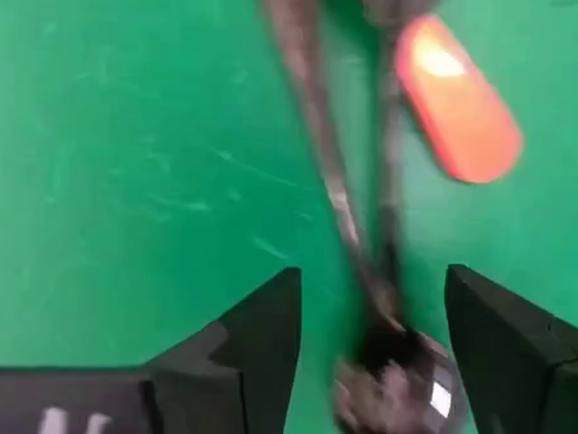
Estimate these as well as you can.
<question>Guess how far the spot at <370, 410> is from the lens. Use cm. A rough figure will do.</question>
<answer>12 cm</answer>
<question>In this picture, how far from the camera is the orange handle located at <460, 99>? Use cm. A rough figure will do.</question>
<answer>11 cm</answer>
<question>What distance is the dark spoon located at <325, 174> from the camera at? Use cm. A rough figure will do.</question>
<answer>12 cm</answer>
<question>How far does the spot at <263, 61> lie from the point of view of this shot? Use cm. A rough figure will do.</question>
<answer>12 cm</answer>
